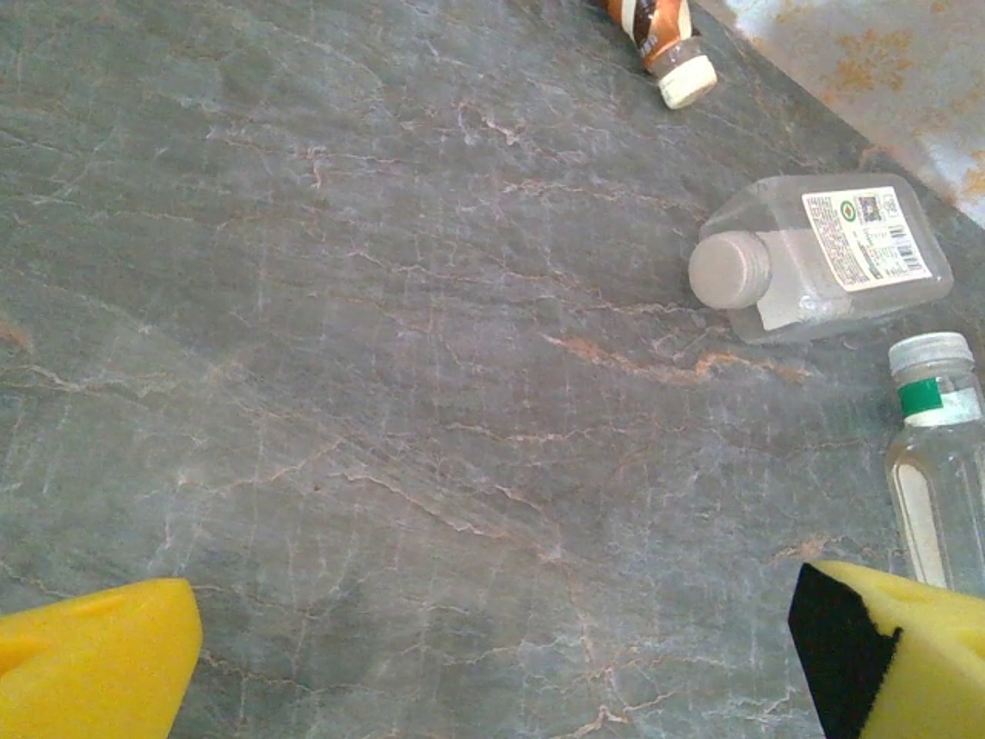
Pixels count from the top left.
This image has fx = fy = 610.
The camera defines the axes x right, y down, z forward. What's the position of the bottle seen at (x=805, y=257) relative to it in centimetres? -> [16.6, -5.9, 31.1]
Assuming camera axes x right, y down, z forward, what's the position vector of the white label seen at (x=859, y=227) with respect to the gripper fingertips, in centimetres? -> [21.2, -11.7, 24.8]
